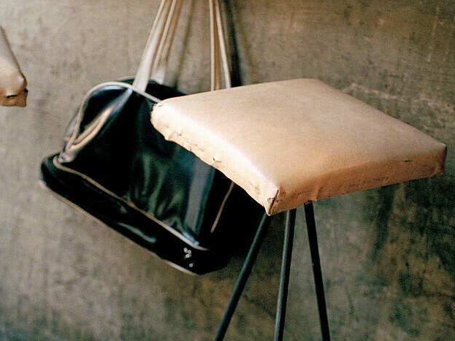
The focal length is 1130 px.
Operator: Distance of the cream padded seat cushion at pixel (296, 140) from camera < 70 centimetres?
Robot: no
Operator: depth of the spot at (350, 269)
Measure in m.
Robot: 1.942 metres
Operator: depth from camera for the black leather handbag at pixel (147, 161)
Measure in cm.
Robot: 184.5 centimetres
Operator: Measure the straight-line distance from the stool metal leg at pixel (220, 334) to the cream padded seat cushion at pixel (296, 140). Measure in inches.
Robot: 17.4 inches
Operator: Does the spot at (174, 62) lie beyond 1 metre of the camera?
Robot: yes
